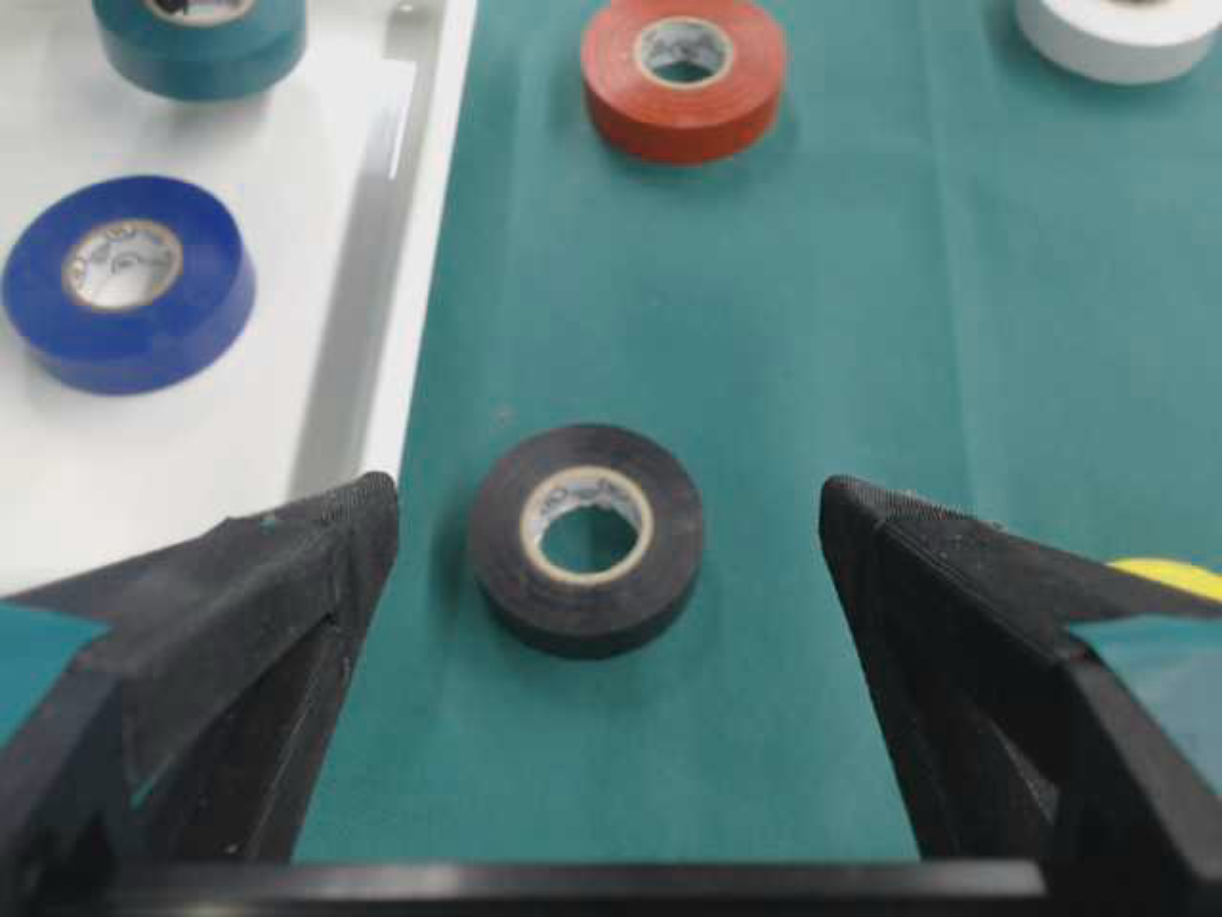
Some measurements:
Operator: Give your best guess for how wide the black tape @ column 608, row 612 is. Answer in cm. A rough figure will do. Leave out the unit.
Robot: 6
Operator: What is the depth value of the blue tape roll @ column 128, row 281 in cm? A rough figure will do. Leave out the unit.
Robot: 40
Operator: distance from the blue tape roll @ column 128, row 281 to the black tape @ column 608, row 612 in cm? A rough figure will do. Leave out the unit.
Robot: 20
